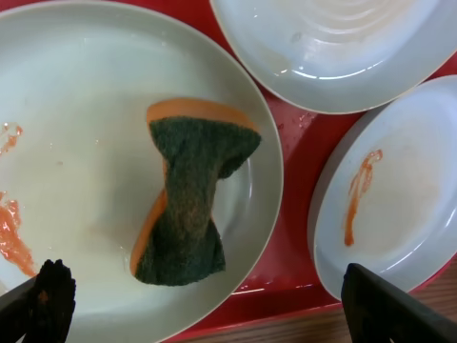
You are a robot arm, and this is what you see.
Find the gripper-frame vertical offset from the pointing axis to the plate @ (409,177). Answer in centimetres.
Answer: down: 3.8
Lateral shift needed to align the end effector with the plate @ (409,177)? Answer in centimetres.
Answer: right: 15.9
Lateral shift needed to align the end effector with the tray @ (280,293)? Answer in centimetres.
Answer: right: 5.6
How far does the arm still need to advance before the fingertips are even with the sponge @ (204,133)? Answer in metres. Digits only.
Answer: 0.057
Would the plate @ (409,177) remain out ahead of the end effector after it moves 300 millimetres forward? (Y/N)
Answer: N
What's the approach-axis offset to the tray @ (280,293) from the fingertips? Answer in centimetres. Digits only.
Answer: 10.3
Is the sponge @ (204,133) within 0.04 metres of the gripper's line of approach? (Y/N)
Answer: Y
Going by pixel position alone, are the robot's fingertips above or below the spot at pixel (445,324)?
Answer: above
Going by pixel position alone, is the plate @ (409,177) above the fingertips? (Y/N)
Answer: Y
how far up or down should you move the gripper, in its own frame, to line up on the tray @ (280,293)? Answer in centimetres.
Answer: down: 11.8
